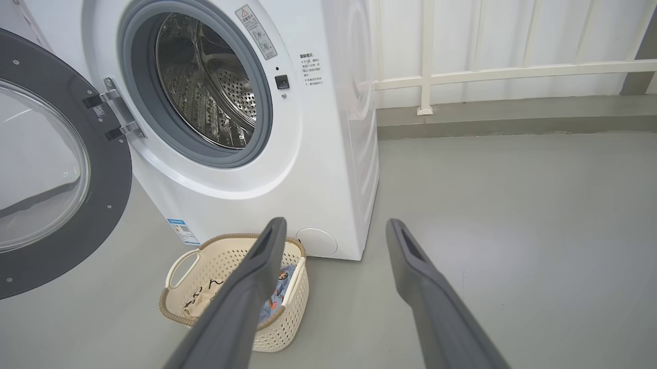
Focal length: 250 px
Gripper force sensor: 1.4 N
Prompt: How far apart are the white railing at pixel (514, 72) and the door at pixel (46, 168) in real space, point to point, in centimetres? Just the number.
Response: 141.7

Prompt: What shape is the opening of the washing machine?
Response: The opening is round.

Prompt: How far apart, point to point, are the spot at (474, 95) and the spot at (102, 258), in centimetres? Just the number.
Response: 160.6

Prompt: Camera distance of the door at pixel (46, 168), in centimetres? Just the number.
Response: 45.3

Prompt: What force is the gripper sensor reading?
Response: The gripper force sensor reads 1.4 N.

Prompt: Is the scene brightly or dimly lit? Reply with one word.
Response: Brightly

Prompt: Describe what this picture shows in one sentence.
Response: A gripper points down towards a grey floor where a laundry basket with some fabric in it sits in front of a white washing machine with its door open.

